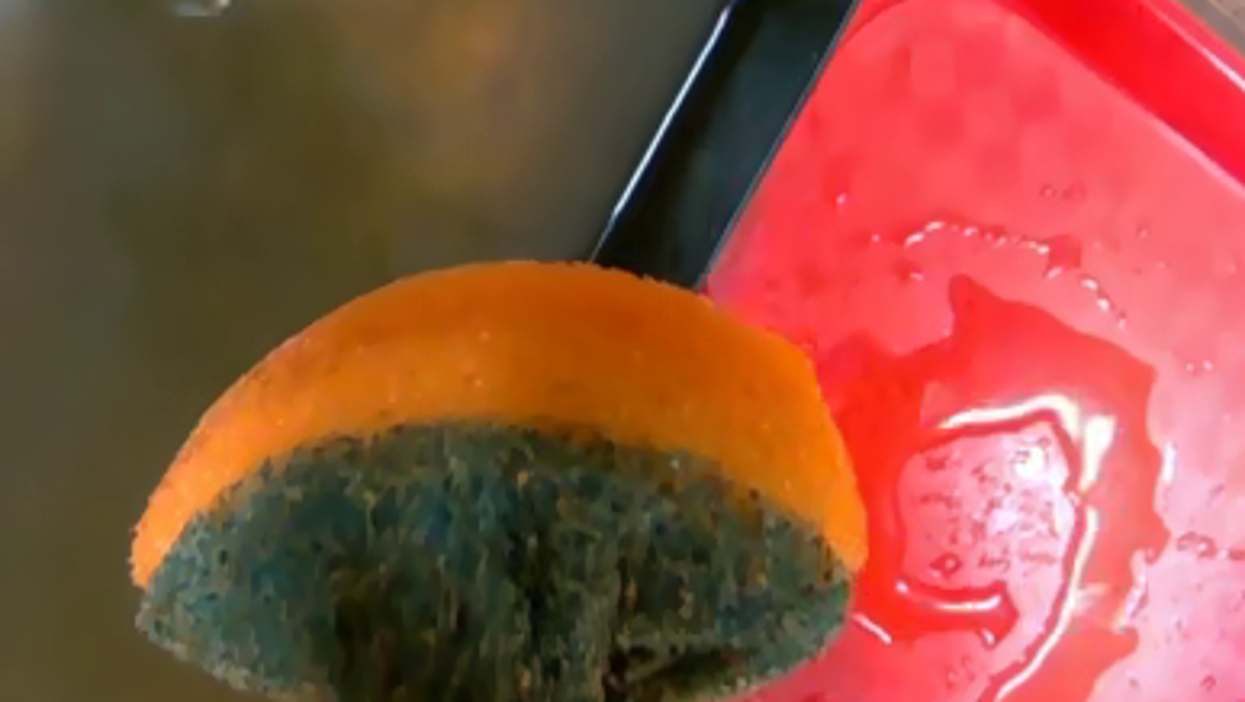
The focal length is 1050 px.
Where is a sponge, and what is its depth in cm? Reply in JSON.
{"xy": [503, 526], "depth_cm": 7.1}
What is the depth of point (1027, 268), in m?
0.239
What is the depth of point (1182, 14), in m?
0.220
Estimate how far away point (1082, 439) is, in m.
0.253
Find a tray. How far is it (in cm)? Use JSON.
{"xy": [1169, 352], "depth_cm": 25.4}
